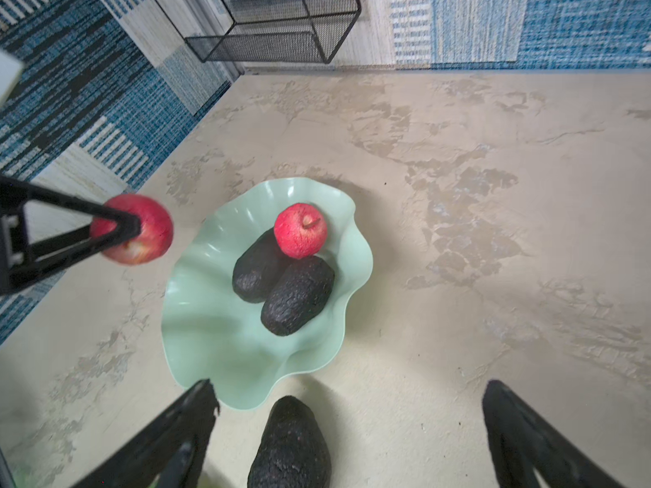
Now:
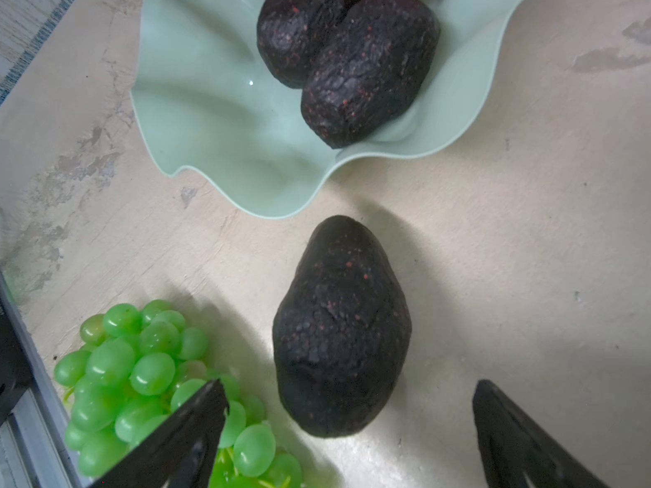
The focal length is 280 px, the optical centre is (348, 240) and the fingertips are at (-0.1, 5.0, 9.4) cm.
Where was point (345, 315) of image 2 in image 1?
[286, 466]
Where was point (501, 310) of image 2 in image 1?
[386, 443]
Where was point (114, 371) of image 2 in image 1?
out of view
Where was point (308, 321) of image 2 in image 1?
[267, 474]
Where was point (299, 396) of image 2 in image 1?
out of view
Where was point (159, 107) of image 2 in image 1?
[177, 339]
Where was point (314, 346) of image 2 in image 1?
out of view
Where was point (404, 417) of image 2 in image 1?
out of view
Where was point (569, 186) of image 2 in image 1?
[411, 356]
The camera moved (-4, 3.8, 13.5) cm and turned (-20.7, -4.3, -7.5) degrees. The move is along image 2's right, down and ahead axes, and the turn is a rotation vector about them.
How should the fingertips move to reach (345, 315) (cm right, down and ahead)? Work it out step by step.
Match in image 1: (286, 466)
Lens distortion: small
Corrected for the turn = (286, 466) rotated by (20.7, 4.3, 7.5) degrees = (299, 324)
Disparity in x = 299 - 345 = -46 px
Pixels from centre = 299 - 348 = -49 px
Depth = (focal length · move right - pixels from centre · move ahead) / disparity = (280 · (-4) - (-49) · 13.5) / (-46) = (-1120 - (-661.5)) / (-46) = -458.5 / (-46) = 10.0 cm
Right of the camera ≈ -0.1 cm
Down from the camera ≈ 2.5 cm
From the fingertips = (right, down, depth) - fingertips = (-0.1, 2.5, 10.0) - (-0.1, 5.0, 9.4) = (0.0, -2.5, 0.6) cm
Would closing now pinch that exact spot? no
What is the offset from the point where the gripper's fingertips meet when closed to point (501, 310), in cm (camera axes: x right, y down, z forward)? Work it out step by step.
Match in image 1: (386, 443)
Lens distortion: small
Corrected for the turn = (386, 443) rotated by (20.7, 4.3, 7.5) degrees = (383, 321)
Disparity in x = 383 - 501 = -118 px
Pixels from centre = 383 - 348 = 35 px
Depth = (focal length · move right - pixels from centre · move ahead) / disparity = (280 · (-4) - 35 · 13.5) / (-118) = (-1120 - 472.5) / (-118) = -1592.5 / (-118) = 13.5 cm
Right of the camera ≈ 7.4 cm
Down from the camera ≈ 3.2 cm
From the fingertips = (right, down, depth) - fingertips = (7.4, 3.2, 13.5) - (-0.1, 5.0, 9.4) = (7.5, -1.8, 4.1) cm
Would closing now pinch that exact spot? no
